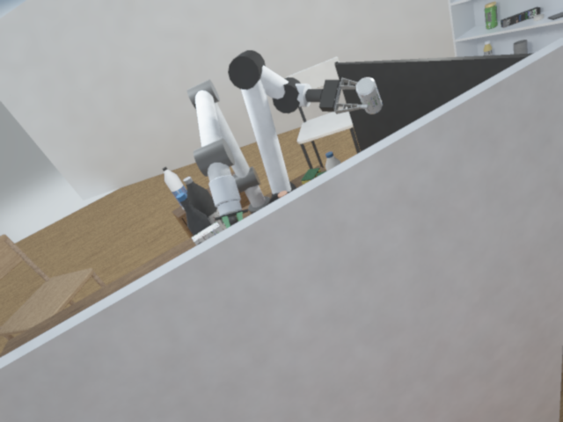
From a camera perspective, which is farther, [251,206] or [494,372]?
[251,206]

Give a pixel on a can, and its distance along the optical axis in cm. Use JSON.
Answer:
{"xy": [369, 95], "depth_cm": 92.6}

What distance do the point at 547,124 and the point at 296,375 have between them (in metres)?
0.506

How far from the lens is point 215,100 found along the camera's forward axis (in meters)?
1.214

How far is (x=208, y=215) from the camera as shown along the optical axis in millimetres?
1263

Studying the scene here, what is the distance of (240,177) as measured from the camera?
1.367 meters

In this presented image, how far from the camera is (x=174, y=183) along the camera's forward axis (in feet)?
7.089

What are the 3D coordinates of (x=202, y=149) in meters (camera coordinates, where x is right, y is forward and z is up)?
(-0.220, 0.931, 0.174)

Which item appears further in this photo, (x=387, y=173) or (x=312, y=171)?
(x=312, y=171)

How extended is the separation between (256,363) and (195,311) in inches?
4.96

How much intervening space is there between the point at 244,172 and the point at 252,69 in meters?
0.488

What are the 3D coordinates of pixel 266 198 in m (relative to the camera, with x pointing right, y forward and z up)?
(-0.068, 1.478, 0.057)

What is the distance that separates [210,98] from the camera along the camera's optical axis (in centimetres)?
116.1

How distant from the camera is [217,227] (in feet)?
3.737

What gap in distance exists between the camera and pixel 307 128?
8.650 feet

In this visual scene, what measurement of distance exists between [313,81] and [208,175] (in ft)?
6.414

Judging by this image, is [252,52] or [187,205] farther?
[187,205]

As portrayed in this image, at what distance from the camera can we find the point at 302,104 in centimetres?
106.5
